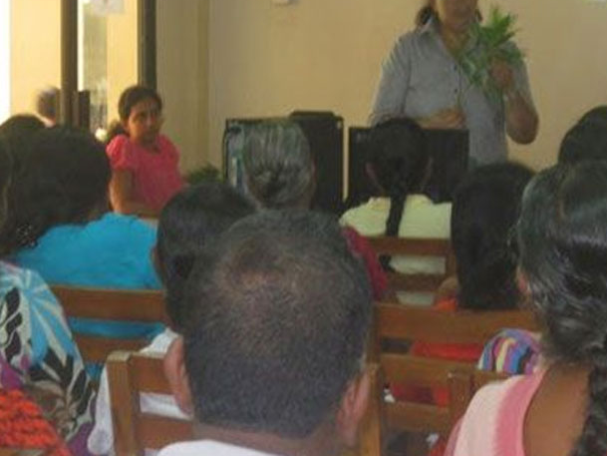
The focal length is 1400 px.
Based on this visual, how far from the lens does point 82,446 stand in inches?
102

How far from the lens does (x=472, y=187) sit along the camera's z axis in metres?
2.81

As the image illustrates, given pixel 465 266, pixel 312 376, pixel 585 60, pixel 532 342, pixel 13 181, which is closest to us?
pixel 312 376

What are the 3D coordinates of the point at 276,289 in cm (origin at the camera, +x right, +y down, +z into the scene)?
(-2, 5, 124)

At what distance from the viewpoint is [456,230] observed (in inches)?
109

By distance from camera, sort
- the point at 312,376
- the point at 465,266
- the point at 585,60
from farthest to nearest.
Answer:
the point at 585,60 > the point at 465,266 > the point at 312,376

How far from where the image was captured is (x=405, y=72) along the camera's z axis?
5.66 metres

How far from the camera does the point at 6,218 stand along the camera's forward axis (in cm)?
325

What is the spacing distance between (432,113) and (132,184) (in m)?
1.52

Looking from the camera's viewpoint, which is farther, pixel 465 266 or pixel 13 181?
pixel 13 181

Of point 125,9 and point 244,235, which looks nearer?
point 244,235

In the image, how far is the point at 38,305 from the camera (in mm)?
2506

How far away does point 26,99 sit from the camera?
7.01 meters

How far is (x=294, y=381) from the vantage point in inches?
47.9

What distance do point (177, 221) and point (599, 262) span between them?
1.07 meters

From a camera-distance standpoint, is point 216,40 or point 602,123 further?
point 216,40

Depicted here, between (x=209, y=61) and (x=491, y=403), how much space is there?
21.9ft

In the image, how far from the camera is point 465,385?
2021 mm

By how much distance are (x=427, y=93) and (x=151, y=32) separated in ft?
8.82

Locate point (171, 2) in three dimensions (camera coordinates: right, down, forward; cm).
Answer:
(-76, -130, 810)

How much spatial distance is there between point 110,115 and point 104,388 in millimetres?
5470

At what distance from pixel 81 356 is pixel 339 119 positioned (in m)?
3.63

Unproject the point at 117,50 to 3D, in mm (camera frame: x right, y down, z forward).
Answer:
(-1037, -987, 7802)
